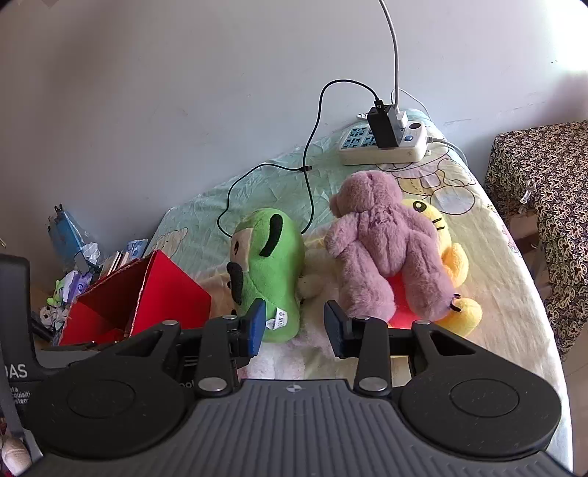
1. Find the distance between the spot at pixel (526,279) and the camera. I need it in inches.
Approx. 8.5 in.
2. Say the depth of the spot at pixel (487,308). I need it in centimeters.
Approx. 22.2 cm.
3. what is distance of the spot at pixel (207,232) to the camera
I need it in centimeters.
Approx. 58.0 cm.
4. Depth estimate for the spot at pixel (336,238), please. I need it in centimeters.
Approx. 21.5 cm.
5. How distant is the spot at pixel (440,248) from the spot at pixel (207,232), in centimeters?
Approx. 48.0 cm.
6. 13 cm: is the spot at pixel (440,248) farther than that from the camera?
Yes.
